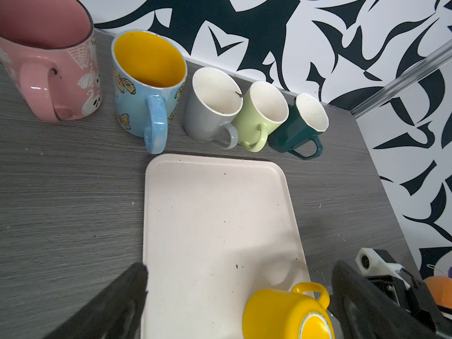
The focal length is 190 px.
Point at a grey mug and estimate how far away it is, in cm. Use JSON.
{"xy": [221, 102], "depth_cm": 31.0}
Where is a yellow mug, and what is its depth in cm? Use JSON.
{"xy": [284, 317], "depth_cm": 23.2}
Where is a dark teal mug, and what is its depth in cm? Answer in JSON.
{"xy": [307, 122], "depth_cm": 37.6}
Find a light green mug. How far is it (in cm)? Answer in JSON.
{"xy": [263, 98], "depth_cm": 36.1}
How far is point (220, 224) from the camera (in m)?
0.31
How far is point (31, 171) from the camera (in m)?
0.23
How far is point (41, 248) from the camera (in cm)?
20.7
